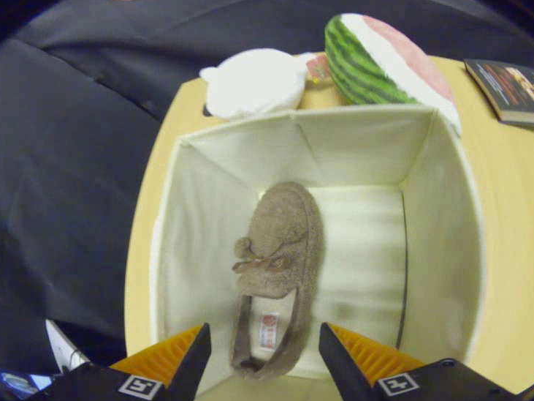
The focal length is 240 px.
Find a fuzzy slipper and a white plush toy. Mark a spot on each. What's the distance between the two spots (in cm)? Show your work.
Fuzzy slipper: pixel (279, 249), depth: about 23.6 cm
White plush toy: pixel (256, 81), depth: about 26.4 cm
Offset across the image: about 25.5 cm
Depth offset = 26.4 - 23.6 = 2.8 cm
Total distance = sqrt(offset across the image^2 + depth offset^2) = sqrt(25.5^2 + 2.8^2) = 25.7 cm
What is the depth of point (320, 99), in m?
0.333
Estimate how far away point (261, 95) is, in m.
0.266
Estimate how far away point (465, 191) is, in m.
0.099
